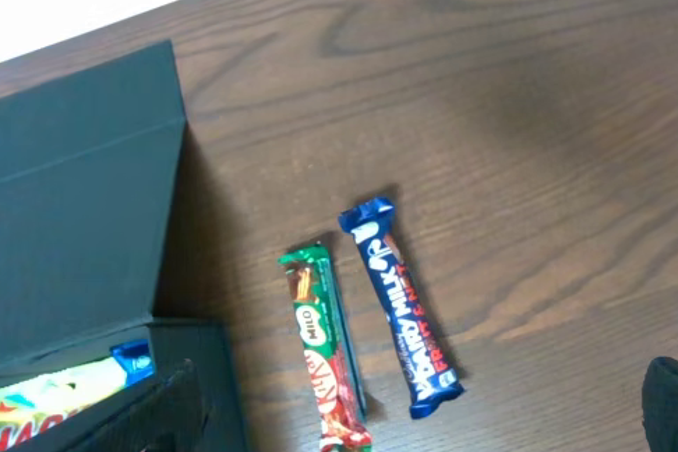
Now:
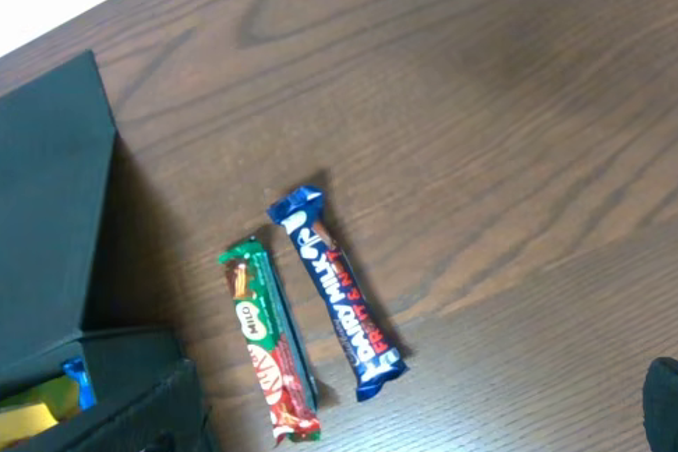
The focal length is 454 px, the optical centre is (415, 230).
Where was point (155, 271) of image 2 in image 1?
[209, 265]
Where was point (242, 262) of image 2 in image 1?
[306, 266]
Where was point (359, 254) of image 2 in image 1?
[422, 271]
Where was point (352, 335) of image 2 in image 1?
[414, 351]
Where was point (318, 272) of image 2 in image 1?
[386, 284]
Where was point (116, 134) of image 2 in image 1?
[186, 124]
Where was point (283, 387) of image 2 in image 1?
[338, 396]
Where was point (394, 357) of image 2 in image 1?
[452, 378]
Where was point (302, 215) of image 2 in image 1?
[374, 226]
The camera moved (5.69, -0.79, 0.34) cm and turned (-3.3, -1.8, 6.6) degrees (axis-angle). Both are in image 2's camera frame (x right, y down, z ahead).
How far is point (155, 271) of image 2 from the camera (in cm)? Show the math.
Same point in image 1: (209, 265)
Lens distortion: small
Corrected for the turn = (209, 265) rotated by (3.3, 1.8, -6.6) degrees = (231, 261)
Parallax in x = 231 - 155 = 76 px
Pixels from centre = 231 - 415 = -184 px
Depth = (focal length · move right - pixels from centre · move ahead) / parallax = (454 · 5.69 - (-184) · 0.34) / 76 = (2583.26 - (-62.56)) / 76 = 2645.82 / 76 = 34.8 cm
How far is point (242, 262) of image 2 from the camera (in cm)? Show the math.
Same point in image 1: (306, 266)
Lens distortion: small
Corrected for the turn = (306, 266) rotated by (3.3, 1.8, -6.6) degrees = (325, 251)
Parallax in x = 325 - 242 = 83 px
Pixels from centre = 325 - 415 = -90 px
Depth = (focal length · move right - pixels from centre · move ahead) / parallax = (454 · 5.69 - (-90) · 0.34) / 83 = (2583.26 - (-30.6)) / 83 = 2613.86 / 83 = 31.5 cm
